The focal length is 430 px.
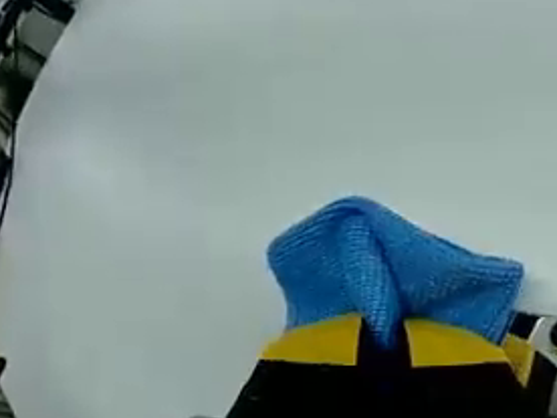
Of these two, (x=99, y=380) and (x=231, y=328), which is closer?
(x=231, y=328)

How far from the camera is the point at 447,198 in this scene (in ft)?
0.49

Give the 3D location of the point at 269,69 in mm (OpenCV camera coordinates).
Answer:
(-6, -79, 233)

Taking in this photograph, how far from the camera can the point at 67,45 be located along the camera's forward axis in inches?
20.30

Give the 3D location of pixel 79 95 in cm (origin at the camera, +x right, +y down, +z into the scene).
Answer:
(-21.4, -10.7, 40.2)

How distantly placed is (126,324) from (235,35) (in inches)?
7.75

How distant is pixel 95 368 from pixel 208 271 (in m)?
0.12

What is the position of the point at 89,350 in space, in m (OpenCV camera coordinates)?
(-0.128, 0.098, 0.254)

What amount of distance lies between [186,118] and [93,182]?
0.354 ft

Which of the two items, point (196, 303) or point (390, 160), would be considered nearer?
point (390, 160)

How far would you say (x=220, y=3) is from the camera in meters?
0.30

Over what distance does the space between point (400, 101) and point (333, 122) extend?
0.03 metres

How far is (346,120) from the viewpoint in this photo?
0.19 m

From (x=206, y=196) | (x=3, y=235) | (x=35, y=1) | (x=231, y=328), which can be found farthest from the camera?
(x=35, y=1)

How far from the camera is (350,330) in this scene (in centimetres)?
10.6

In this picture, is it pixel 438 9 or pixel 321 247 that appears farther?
pixel 438 9

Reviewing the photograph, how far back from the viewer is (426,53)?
0.17 m

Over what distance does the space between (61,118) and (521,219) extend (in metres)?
0.44

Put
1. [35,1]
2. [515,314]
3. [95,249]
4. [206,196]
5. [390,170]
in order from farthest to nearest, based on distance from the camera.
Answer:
[35,1] → [95,249] → [206,196] → [390,170] → [515,314]

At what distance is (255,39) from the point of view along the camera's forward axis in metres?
0.25

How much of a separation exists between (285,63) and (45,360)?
0.29m

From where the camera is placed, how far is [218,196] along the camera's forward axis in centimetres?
22.2

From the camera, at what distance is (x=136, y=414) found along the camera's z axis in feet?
0.70
